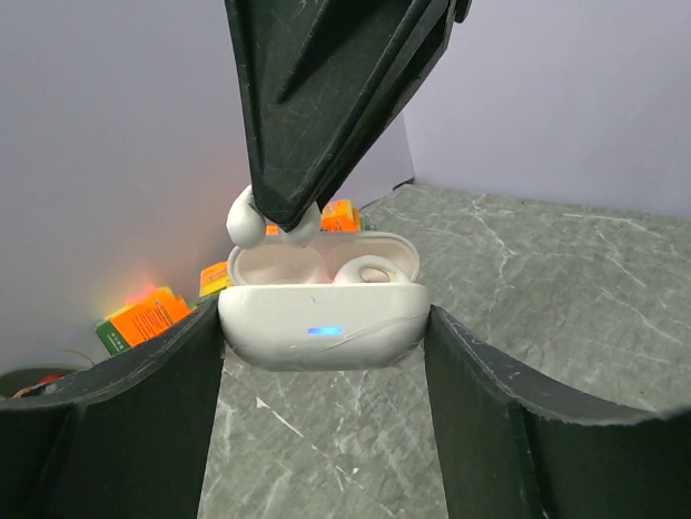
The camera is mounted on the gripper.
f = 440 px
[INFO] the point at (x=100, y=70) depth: 63.0 centimetres
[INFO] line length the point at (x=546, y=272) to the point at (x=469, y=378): 57.5 centimetres
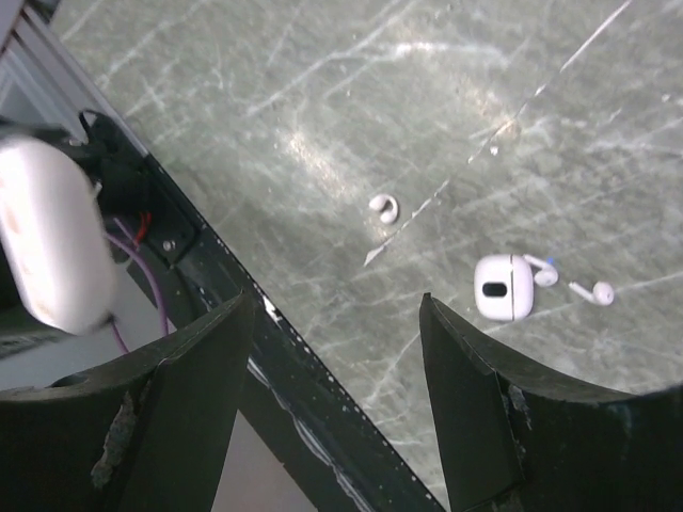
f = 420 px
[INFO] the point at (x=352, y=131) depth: 39.1 centimetres
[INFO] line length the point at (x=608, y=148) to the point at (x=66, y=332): 36.0 centimetres
